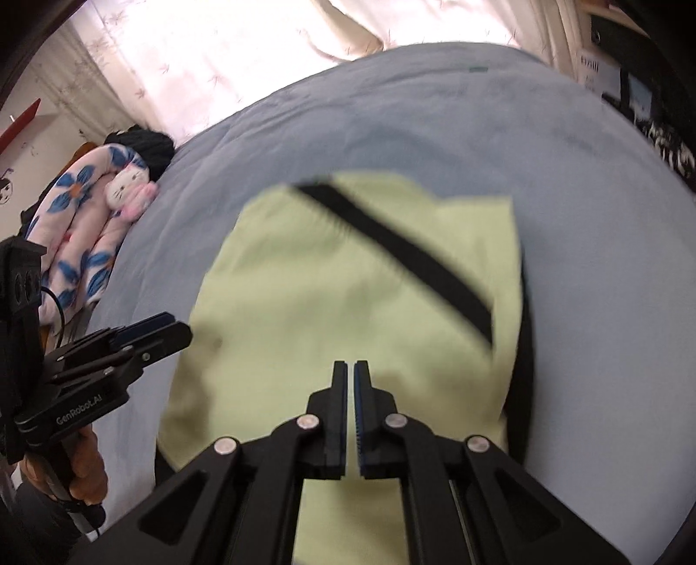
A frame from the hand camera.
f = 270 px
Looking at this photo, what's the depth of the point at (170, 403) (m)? 0.17 m
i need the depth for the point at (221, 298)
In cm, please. 21 cm
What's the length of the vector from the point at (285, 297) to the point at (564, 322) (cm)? 20 cm
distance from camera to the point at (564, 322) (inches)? 5 in
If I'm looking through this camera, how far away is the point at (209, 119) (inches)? 32 in
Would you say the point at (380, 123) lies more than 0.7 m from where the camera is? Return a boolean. false
